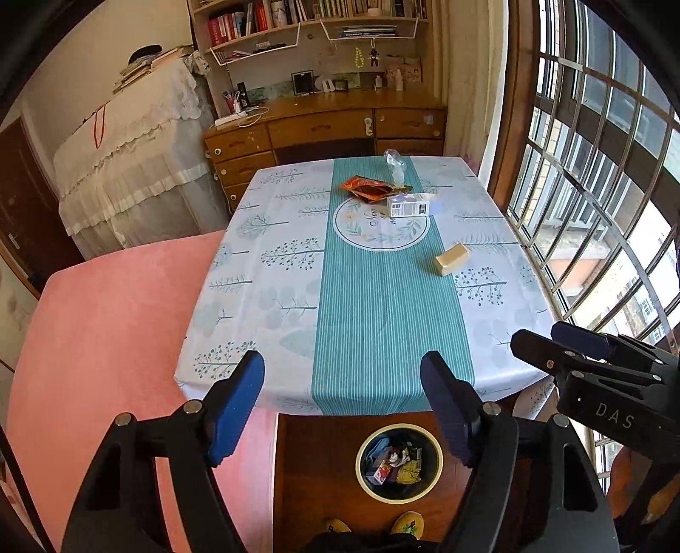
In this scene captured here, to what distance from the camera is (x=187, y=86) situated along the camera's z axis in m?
0.864

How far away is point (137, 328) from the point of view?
586 mm

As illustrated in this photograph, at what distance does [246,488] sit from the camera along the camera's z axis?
1.280 ft

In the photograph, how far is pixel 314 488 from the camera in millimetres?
722

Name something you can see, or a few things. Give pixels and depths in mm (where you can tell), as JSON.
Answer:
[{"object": "table", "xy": [238, 238], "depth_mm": 543}, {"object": "tan block", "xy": [451, 258], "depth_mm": 398}, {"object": "crumpled clear plastic wrapper", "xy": [394, 166]}, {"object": "white carton", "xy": [409, 204], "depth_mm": 502}, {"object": "orange foil pouch", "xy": [368, 187], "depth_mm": 550}]

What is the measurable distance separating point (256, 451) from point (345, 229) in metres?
0.506

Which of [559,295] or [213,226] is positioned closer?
[559,295]

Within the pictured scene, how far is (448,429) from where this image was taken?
0.250 ft

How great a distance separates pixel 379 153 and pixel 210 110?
98.4 cm

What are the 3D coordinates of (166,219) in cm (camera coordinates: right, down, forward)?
(-99.7, -39.0, 123.8)

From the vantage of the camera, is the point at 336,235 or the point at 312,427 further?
the point at 312,427

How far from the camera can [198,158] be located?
110.8cm

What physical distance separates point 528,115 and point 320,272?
3.280 ft

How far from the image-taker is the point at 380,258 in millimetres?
461

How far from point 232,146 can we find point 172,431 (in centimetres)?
132.1

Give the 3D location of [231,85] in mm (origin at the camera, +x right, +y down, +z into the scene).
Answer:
(-623, -1168, 1083)

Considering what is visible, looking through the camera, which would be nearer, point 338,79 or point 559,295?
point 559,295

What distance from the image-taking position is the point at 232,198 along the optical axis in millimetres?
1320
